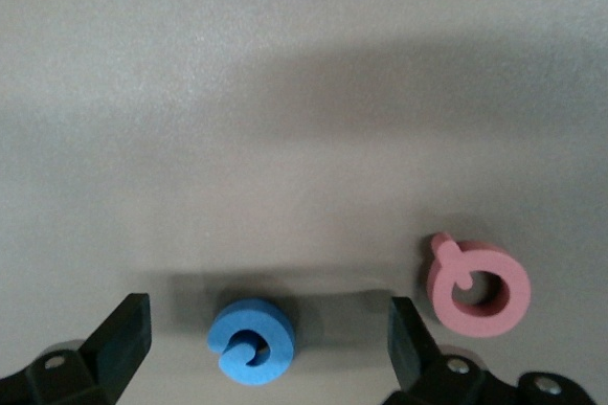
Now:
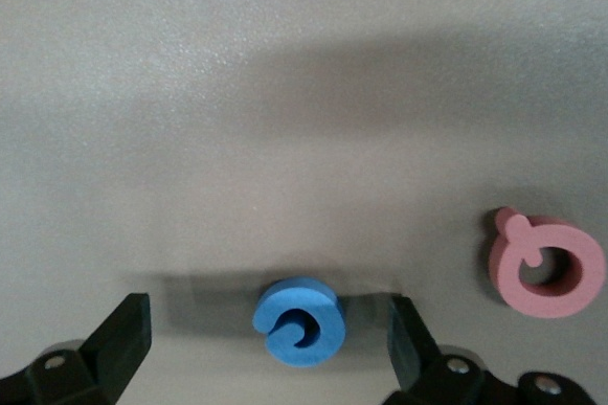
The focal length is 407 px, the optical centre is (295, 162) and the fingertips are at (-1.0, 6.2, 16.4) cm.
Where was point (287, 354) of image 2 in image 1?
[240, 373]
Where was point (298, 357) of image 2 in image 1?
[251, 375]
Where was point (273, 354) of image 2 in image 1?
[227, 373]
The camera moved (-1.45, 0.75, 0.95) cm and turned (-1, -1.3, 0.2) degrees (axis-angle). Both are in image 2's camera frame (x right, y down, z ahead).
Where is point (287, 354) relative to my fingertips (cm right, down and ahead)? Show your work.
In image 1: (240, 373)
Lens distortion: small
Without the rotation = (240, 373) rotated by (1, 1.3, -0.2) degrees = (251, 364)
Parallax in x = 251 − 287 = -36 px
Pixels from centre = 251 − 295 = -44 px
Depth = (focal length × move right − pixels from centre × move ahead) / parallax = (407 × (-1.45) − (-44) × 0.95) / (-36) = (-590.15 − (-41.8)) / (-36) = -548.35 / (-36) = 15.2 cm
Right of the camera = (x − centre x) × depth / focal length = (287 − 295) × 15.2 / 407 = -0.3 cm
Down from the camera = (y − centre y) × depth / focal length = (354 − 162) × 15.2 / 407 = 7.2 cm
From the fingertips = (right, down, depth) − fingertips = (-0.3, 7.2, 15.2) − (-1.0, 6.2, 16.4) = (0.7, 1.0, -1.2) cm
Is that point where the fingertips would close? yes
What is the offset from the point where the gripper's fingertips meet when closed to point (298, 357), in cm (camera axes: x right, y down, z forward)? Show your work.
In image 1: (251, 375)
Lens distortion: small
Without the rotation = (251, 375) rotated by (1, 1.3, -0.2) degrees = (261, 366)
Parallax in x = 261 − 298 = -37 px
Pixels from centre = 261 − 295 = -34 px
Depth = (focal length × move right − pixels from centre × move ahead) / parallax = (407 × (-1.45) − (-34) × 0.95) / (-37) = (-590.15 − (-32.3)) / (-37) = -557.85 / (-37) = 15.1 cm
Right of the camera = (x − centre x) × depth / focal length = (298 − 295) × 15.1 / 407 = 0.1 cm
Down from the camera = (y − centre y) × depth / focal length = (357 − 162) × 15.1 / 407 = 7.2 cm
From the fingertips = (right, down, depth) − fingertips = (0.1, 7.2, 15.1) − (-1.0, 6.2, 16.4) = (1.1, 1.0, -1.3) cm
Is that point where the fingertips would close? yes
